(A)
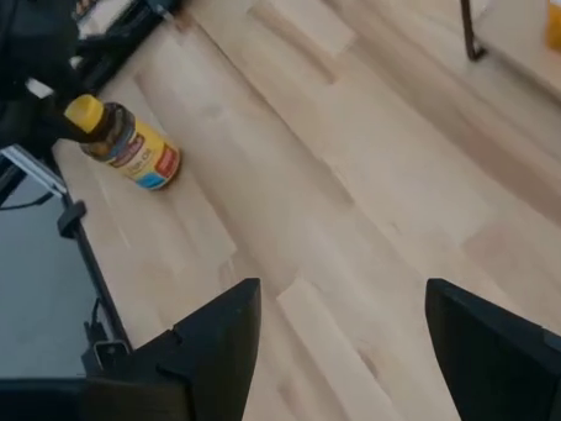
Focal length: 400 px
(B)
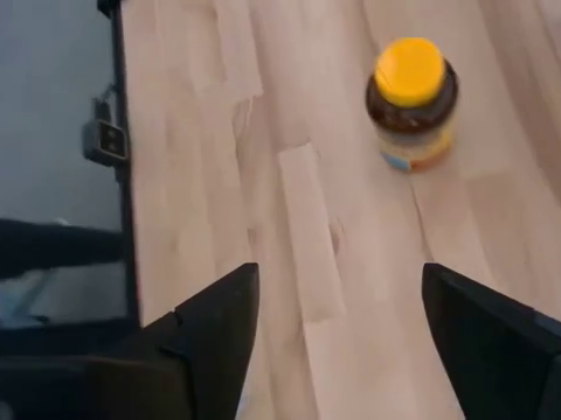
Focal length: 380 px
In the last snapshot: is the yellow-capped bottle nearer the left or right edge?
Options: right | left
right
